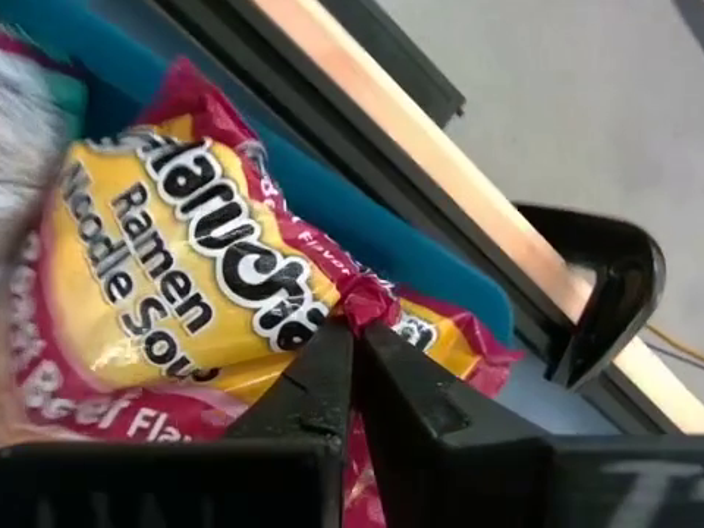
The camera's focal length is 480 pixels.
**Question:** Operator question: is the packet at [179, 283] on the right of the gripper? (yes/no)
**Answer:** No

